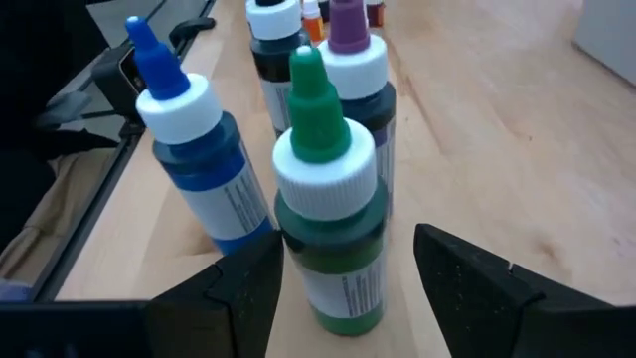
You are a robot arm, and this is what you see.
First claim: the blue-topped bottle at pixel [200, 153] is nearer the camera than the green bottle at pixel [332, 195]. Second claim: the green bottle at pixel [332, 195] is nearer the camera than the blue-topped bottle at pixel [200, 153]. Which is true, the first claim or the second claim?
The second claim
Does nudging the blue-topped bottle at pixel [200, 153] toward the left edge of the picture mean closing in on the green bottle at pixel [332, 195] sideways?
No
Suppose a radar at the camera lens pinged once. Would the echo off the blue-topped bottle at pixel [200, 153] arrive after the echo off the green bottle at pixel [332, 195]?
Yes
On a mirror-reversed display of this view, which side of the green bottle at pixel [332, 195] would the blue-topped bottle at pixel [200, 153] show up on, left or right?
Right
